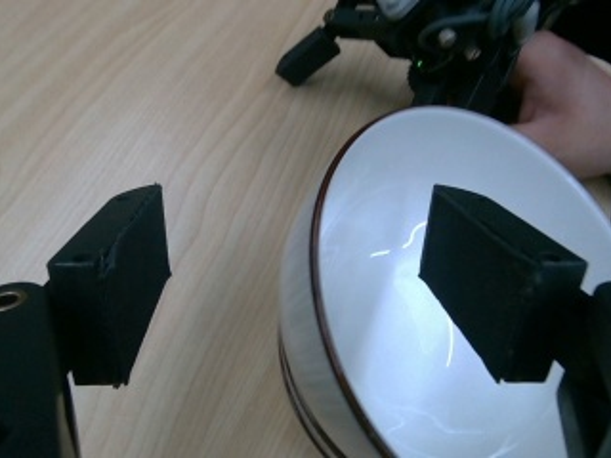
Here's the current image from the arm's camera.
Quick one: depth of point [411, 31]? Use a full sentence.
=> The camera is separated from point [411, 31] by 8.4 inches.
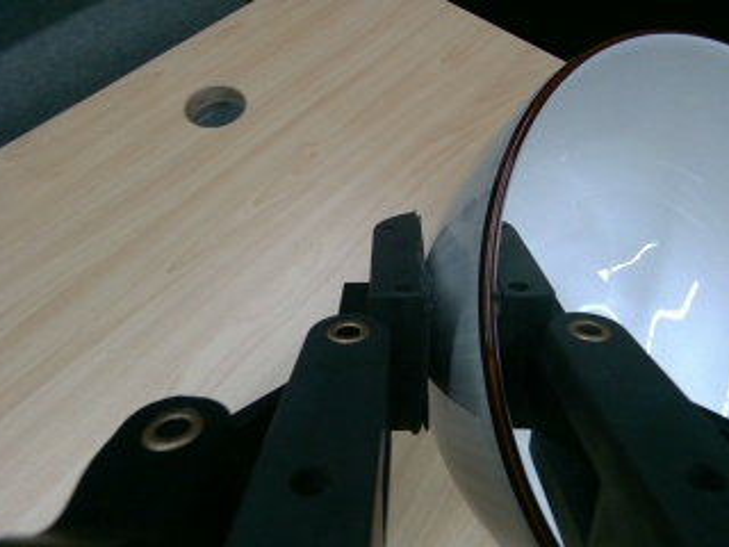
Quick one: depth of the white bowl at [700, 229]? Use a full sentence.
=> The camera is separated from the white bowl at [700, 229] by 6.4 inches.
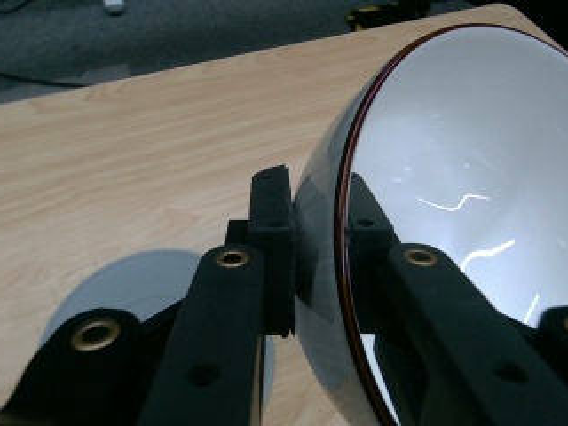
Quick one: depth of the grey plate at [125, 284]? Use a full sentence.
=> The camera is separated from the grey plate at [125, 284] by 11.2 inches.
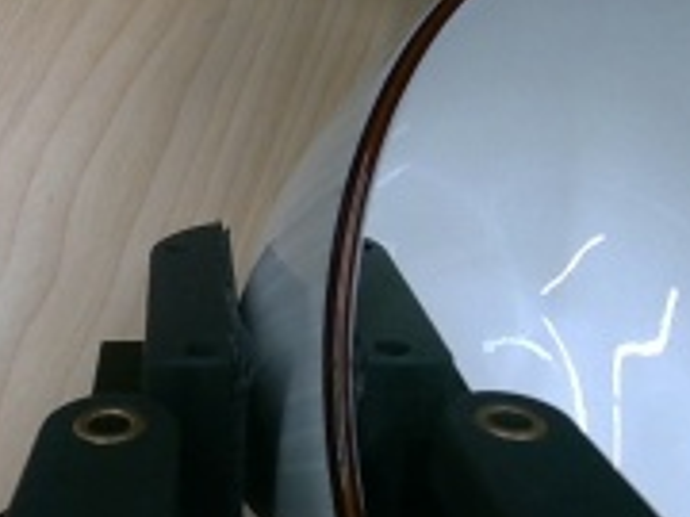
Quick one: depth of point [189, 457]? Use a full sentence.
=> The camera is separated from point [189, 457] by 3.3 inches.
